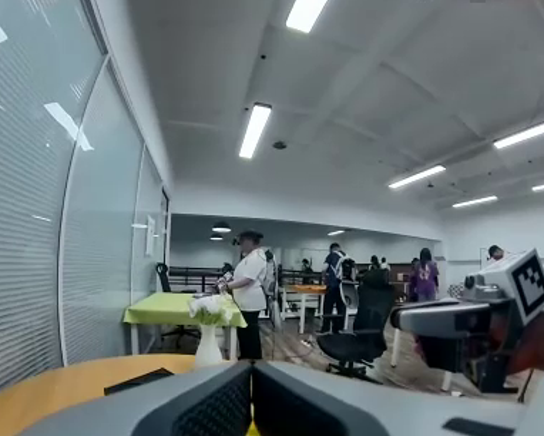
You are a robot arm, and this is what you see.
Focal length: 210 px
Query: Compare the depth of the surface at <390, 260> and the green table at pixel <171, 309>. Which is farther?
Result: the surface at <390, 260>
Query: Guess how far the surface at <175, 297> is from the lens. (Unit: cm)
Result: 226.4 cm
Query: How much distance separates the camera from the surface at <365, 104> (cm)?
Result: 340.4 cm
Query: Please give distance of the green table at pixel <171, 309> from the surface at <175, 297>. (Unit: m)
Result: 0.692 m
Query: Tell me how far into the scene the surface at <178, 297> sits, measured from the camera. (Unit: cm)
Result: 227.4 cm
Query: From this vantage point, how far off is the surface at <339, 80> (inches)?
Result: 116.5 in
